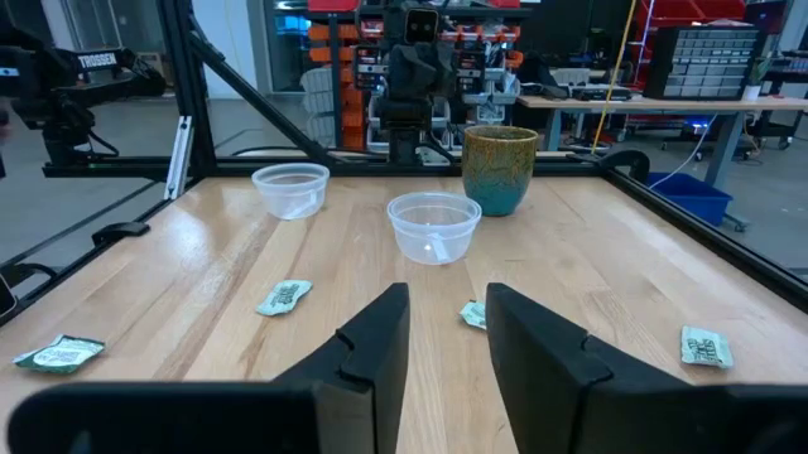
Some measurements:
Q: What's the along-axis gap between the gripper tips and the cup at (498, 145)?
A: 41.9 cm
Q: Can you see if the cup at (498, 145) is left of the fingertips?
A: nope
